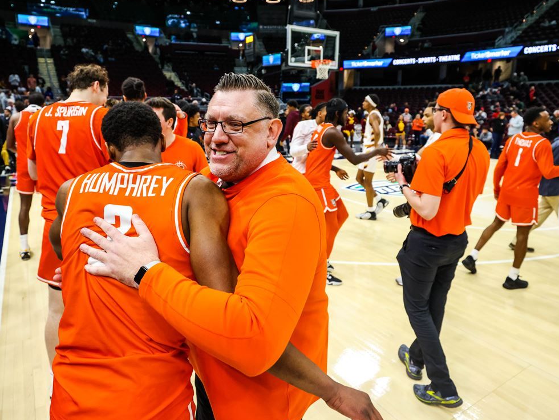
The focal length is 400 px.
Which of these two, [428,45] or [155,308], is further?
[428,45]

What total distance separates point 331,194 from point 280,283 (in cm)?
279

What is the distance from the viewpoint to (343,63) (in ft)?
83.7

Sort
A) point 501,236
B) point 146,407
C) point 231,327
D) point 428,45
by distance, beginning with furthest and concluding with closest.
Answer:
point 428,45 > point 501,236 > point 146,407 > point 231,327

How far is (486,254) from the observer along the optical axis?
16.5 feet

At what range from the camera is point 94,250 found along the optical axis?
113 centimetres

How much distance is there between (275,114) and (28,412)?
2.31 meters

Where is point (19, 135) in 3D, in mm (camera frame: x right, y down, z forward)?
(-2862, -823, 4456)

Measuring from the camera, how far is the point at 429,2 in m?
27.8

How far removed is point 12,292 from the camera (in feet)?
12.6

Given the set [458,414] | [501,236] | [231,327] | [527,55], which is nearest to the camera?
[231,327]

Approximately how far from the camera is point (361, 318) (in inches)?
136

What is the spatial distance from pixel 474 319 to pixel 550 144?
1.92 meters

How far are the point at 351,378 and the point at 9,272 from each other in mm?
3707

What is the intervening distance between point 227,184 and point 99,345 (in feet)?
2.00

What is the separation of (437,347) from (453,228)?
71 cm

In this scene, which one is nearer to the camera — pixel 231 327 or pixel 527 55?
pixel 231 327

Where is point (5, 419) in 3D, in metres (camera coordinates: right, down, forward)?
(-1.55, 1.18, 2.28)

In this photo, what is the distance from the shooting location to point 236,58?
3014 centimetres

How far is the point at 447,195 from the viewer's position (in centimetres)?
232

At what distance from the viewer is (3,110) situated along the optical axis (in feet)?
41.7

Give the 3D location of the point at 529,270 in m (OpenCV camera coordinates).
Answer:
(2.78, 0.67, 4.51)

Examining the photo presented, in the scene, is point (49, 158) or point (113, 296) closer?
point (113, 296)
